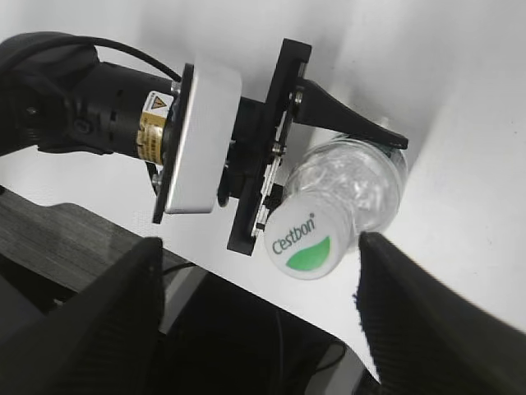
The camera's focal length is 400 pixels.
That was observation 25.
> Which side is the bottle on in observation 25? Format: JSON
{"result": "right"}
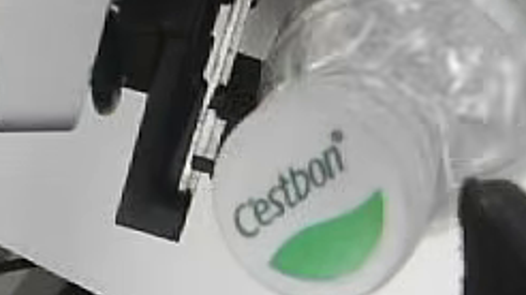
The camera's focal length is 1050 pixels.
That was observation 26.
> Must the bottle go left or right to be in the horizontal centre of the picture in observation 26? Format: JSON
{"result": "left"}
